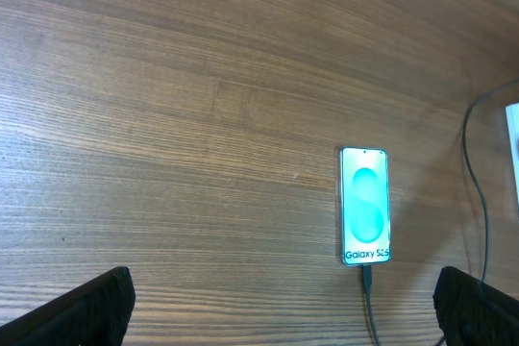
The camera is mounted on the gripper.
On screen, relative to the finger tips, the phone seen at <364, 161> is higher.
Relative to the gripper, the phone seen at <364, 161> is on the right.
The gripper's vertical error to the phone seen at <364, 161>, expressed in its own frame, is 0.090 m down.
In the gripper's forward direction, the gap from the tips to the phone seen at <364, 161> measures 0.294 m.
